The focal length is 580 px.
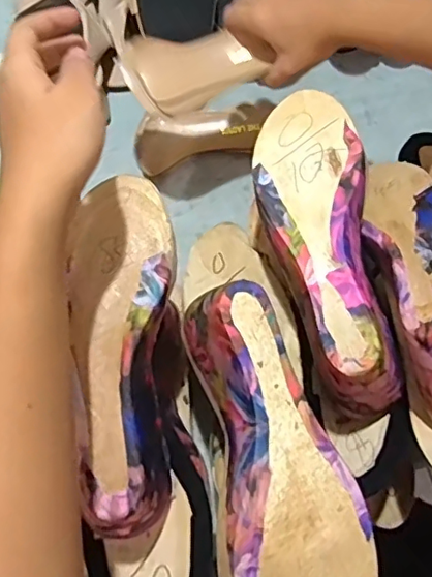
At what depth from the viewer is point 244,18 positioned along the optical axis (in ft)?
1.512

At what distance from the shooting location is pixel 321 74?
0.663 metres

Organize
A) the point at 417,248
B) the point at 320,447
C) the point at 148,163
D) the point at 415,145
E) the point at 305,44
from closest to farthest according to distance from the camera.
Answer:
the point at 320,447, the point at 417,248, the point at 305,44, the point at 415,145, the point at 148,163

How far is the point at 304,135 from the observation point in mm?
398

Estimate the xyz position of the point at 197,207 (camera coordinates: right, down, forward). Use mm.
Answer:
(-19, -92, 631)

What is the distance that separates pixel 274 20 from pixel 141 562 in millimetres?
405

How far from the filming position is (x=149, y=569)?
42.4cm

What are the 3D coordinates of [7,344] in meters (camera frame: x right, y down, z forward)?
(-0.088, 0.021, 0.261)

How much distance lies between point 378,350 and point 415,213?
0.396 ft

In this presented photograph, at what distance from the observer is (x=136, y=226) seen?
15.20 inches

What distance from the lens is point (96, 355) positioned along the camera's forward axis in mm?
366

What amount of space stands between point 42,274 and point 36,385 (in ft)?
0.156

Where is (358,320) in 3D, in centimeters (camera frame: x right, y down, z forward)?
(8.7, 1.7, 35.5)

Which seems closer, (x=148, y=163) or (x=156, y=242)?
(x=156, y=242)

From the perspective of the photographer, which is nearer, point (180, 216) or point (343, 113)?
point (343, 113)

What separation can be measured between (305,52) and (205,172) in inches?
8.66

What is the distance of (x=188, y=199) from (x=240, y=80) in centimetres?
17.1

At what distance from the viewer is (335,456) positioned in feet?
1.155

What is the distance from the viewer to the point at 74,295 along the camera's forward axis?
0.374 meters

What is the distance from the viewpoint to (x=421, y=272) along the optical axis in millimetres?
376

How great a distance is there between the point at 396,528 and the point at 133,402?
0.884 feet

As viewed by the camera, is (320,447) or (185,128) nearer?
(320,447)

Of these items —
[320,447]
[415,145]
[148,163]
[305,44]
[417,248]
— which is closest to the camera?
[320,447]
